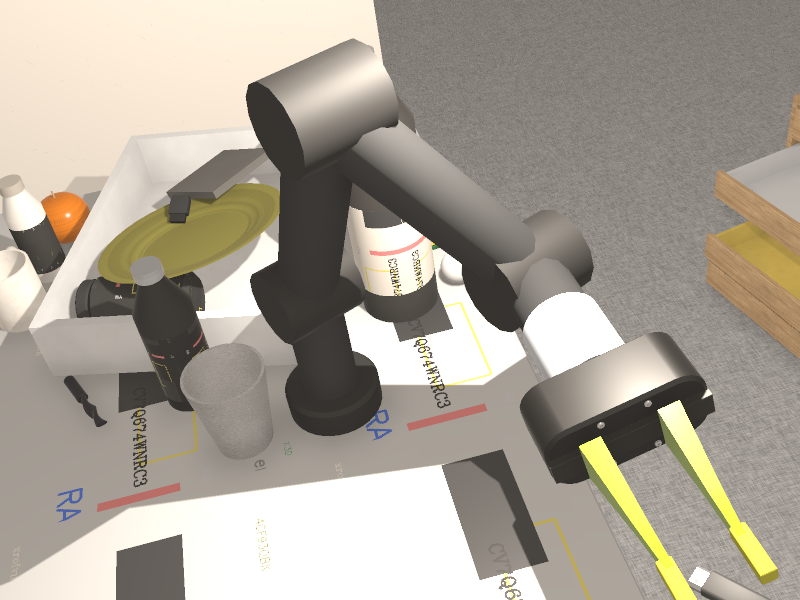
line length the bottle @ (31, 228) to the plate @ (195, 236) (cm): 21.0
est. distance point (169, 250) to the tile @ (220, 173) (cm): 14.8
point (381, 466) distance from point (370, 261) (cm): 22.8
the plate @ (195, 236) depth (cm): 113.1
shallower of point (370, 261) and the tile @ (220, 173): point (370, 261)
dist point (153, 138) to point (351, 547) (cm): 71.4
